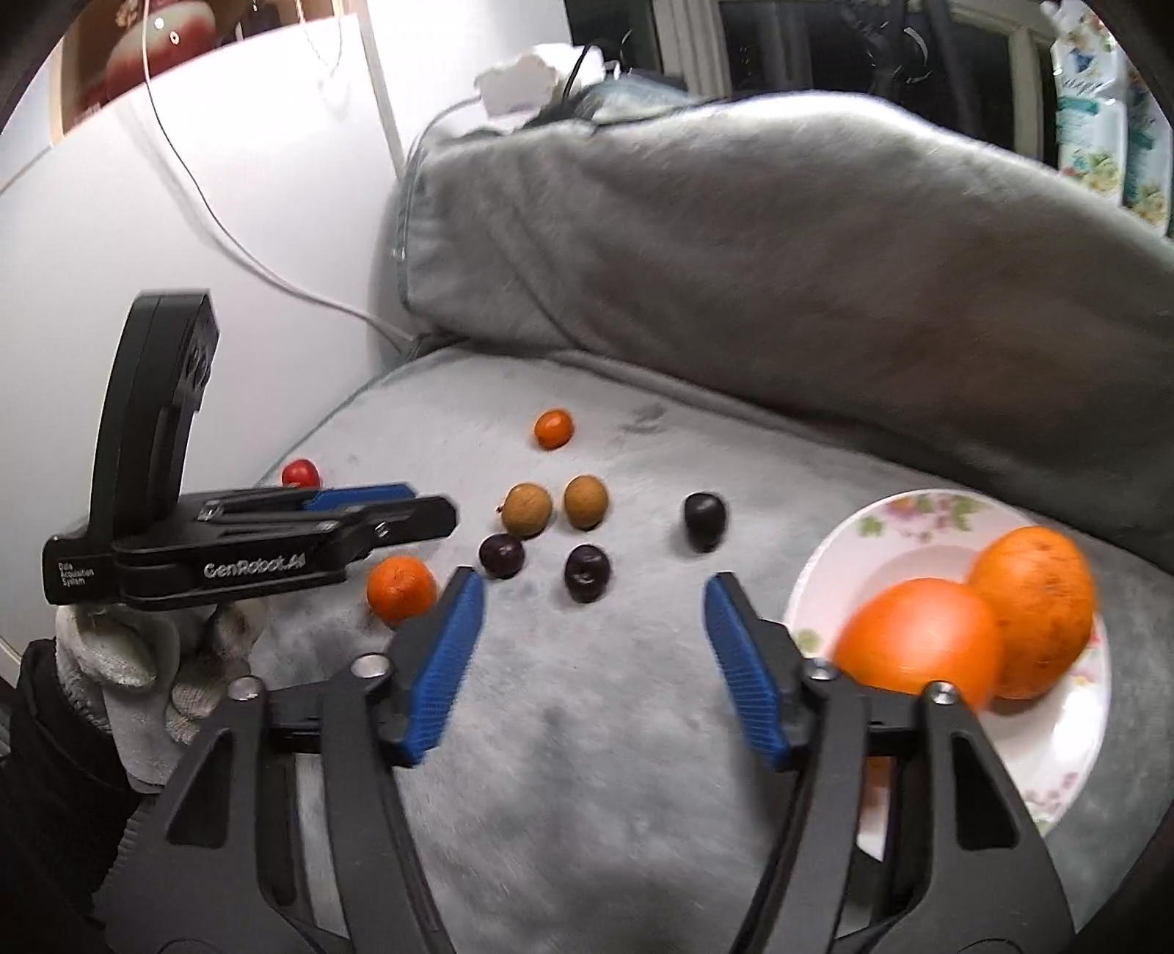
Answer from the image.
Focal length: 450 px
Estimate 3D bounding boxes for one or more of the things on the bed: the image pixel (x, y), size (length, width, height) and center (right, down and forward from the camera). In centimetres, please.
dark purple grape: [587, 574]; [2.0, 1.9, 1.8]; [0.1, 4.7, 21.1] cm
dark purple grape: [705, 518]; [2.1, 1.8, 2.2]; [5.9, 2.4, 21.8] cm

